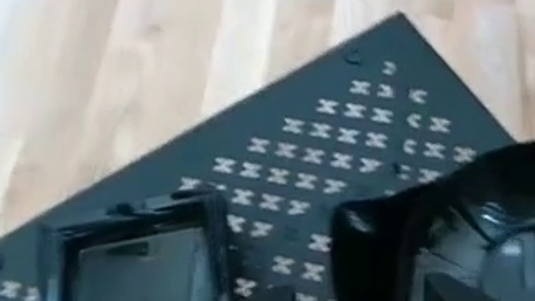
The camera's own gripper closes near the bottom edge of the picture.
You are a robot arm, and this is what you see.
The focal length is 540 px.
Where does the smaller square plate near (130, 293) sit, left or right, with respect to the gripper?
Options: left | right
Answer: left
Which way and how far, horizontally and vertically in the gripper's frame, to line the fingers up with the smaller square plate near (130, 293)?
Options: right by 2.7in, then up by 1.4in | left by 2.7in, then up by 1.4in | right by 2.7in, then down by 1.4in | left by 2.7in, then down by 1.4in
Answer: left by 2.7in, then down by 1.4in
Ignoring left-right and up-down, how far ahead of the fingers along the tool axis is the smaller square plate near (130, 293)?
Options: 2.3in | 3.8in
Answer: 2.3in
